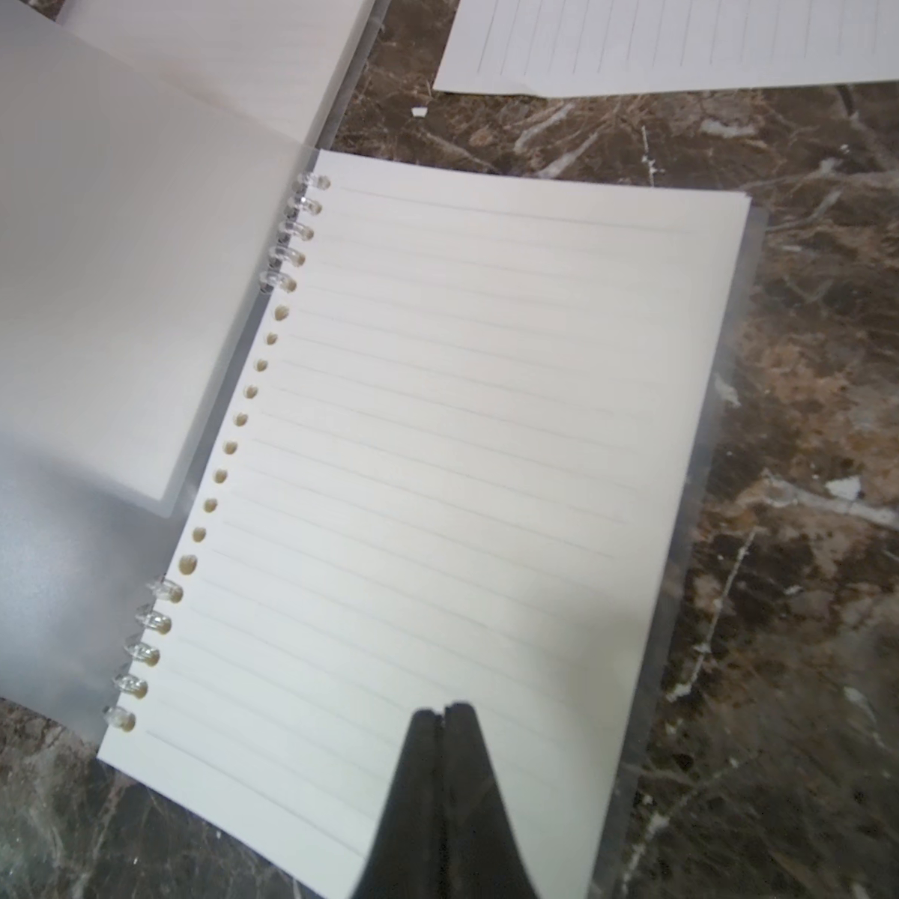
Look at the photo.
Q: lateral delta fingertips to the lined page near (438, 500)
Give it in inches.
A: 0.1 inches left.
Q: how far ahead along the gripper direction is the lined page near (438, 500)
Give it in inches.
A: 2.6 inches.
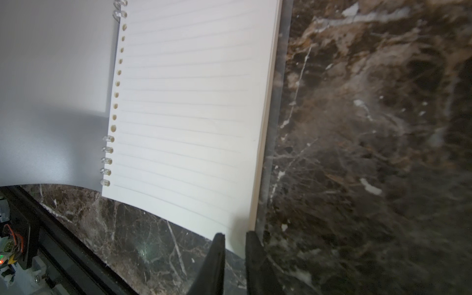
Q: lateral delta fingertips to the lined page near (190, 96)
Give it in inches.
A: 1.3 inches left.
Q: how far ahead along the gripper direction is the lined page
Give it in inches.
A: 2.5 inches.
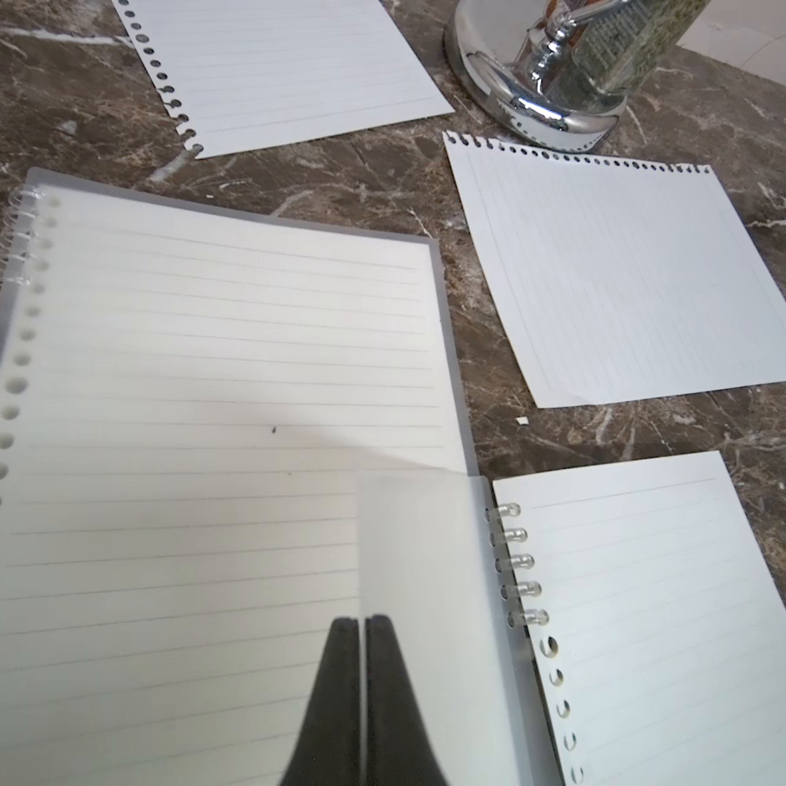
Q: lateral delta fingertips to the lined notebook near (678, 680)
Give it in inches.
A: 5.3 inches right.
Q: how far ahead along the gripper direction is the lined notebook near (678, 680)
Give it in inches.
A: 2.0 inches.
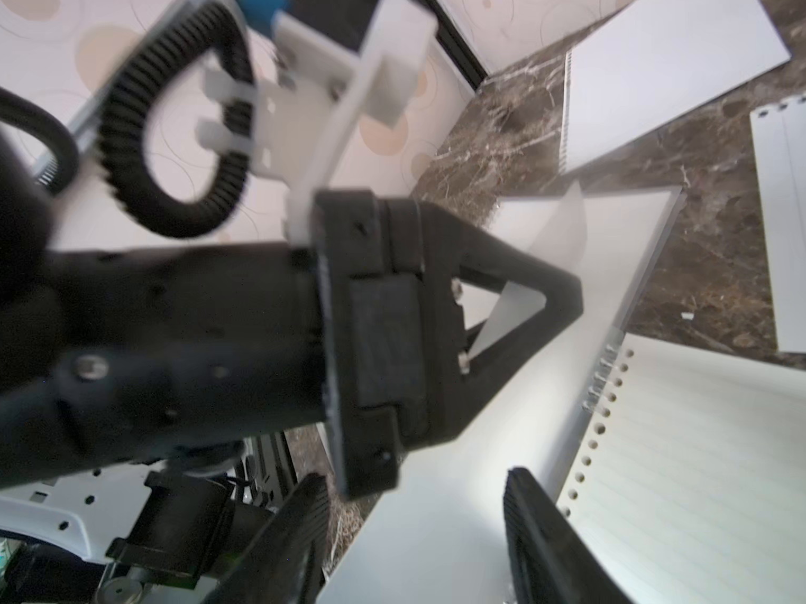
Q: lateral delta fingertips to the lined notebook near (743, 488)
Give it in inches.
A: 5.7 inches right.
Q: how far ahead along the gripper direction is the white punched sheet near (694, 39)
Give it in inches.
A: 13.3 inches.
